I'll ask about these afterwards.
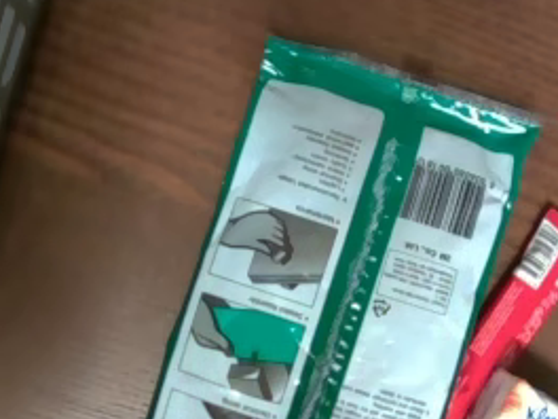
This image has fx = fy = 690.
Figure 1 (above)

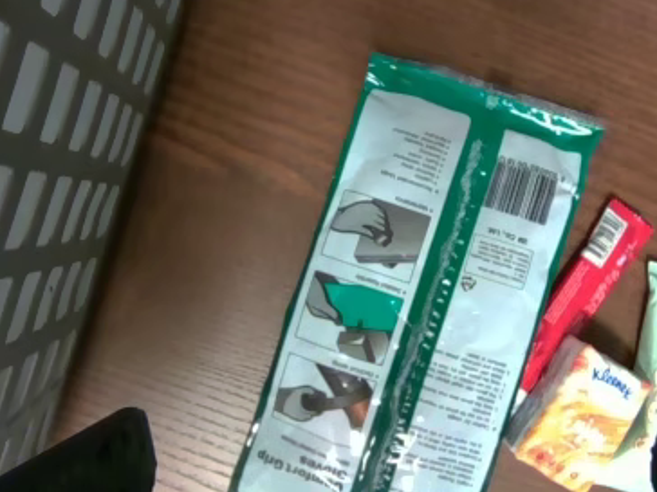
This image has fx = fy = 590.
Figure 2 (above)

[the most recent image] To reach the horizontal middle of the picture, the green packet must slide left.
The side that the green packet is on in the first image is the right.
